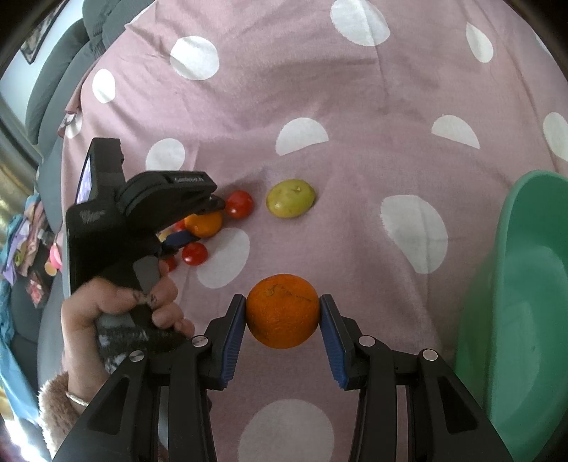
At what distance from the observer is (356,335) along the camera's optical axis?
0.085m

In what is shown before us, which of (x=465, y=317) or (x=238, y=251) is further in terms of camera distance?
(x=238, y=251)

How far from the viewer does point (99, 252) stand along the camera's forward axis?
0.275ft

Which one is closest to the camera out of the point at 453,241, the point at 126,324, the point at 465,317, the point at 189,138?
the point at 126,324

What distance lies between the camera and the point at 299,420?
0.112 meters

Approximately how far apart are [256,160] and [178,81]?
15.9 centimetres

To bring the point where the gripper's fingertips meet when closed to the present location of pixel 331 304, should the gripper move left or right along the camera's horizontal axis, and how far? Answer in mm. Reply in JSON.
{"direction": "right", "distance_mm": 23}

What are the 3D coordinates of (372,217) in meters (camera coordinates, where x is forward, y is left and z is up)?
(0.145, -0.063, 0.019)

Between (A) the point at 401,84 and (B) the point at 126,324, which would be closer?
(B) the point at 126,324

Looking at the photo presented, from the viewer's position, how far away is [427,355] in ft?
0.212

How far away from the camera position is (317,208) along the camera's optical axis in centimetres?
19.9

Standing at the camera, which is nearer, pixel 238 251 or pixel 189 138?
pixel 238 251

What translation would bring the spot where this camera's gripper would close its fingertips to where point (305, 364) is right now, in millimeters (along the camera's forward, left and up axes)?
(10, -15, -49)

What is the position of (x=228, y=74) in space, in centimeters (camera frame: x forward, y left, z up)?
(19.9, 6.5, 20.3)

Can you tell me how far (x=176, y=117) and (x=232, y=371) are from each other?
1.037 feet

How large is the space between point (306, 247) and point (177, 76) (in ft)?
0.885

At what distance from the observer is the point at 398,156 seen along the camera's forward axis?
6.74 inches

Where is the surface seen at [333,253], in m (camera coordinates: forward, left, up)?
(0.174, -0.041, -0.008)

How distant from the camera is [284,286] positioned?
10.9 centimetres

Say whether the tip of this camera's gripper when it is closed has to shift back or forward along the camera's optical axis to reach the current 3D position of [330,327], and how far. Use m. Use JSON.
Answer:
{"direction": "back", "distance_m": 0.037}

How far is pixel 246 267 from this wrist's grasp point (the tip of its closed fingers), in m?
0.086

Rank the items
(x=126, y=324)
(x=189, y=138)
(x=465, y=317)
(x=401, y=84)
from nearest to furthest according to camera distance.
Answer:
(x=126, y=324), (x=465, y=317), (x=401, y=84), (x=189, y=138)

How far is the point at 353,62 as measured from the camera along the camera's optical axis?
0.178m

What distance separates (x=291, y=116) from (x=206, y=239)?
187 mm

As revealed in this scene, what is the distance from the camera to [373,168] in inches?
6.71

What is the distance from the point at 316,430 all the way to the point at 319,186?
0.203 metres

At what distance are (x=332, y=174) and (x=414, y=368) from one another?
171 mm
